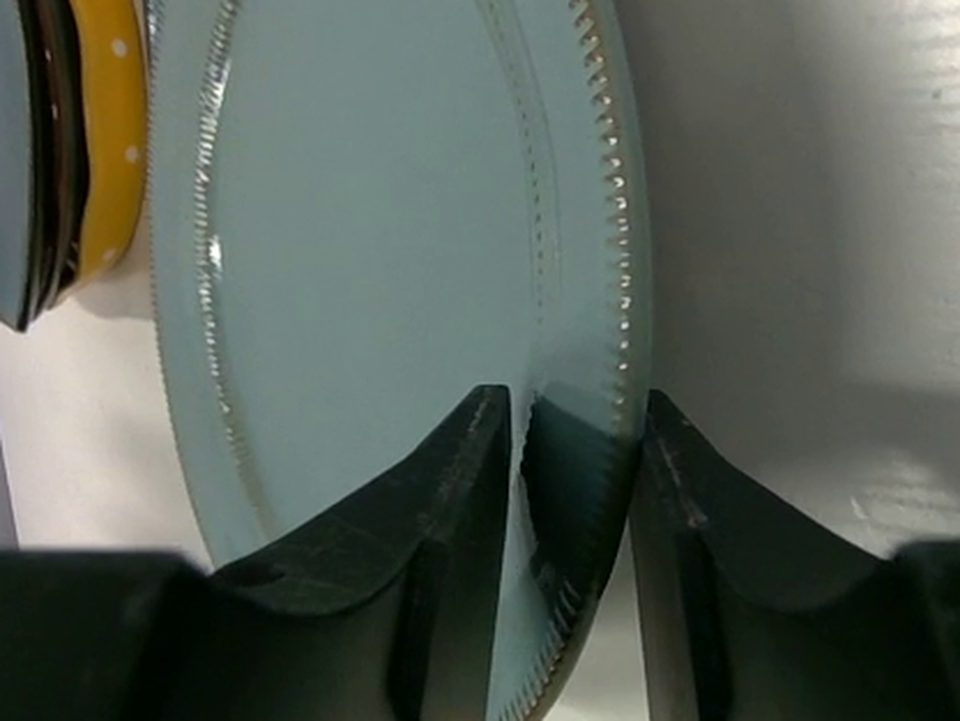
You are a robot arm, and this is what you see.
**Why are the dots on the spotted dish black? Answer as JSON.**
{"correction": "The dots are white, not black."}

**how far is the orange-yellow plate at x=95, y=77 off the gripper centerline, left or right in cm?**
Probably 16.6 centimeters to the left.

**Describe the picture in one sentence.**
Black gripper jaws are on either side of the rim of a pale blue-green plate, with a yellow polka-dot dish and other dishes at the upper left.

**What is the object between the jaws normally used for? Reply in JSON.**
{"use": "serving or eating food"}

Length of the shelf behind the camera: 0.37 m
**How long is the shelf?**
The shelf is 0.37 m long.

**What distance is the orange-yellow plate at x=95, y=77 from the camera at in cm?**
Around 31.5 centimeters.

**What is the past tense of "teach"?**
The past tense of "teach" is "taught".

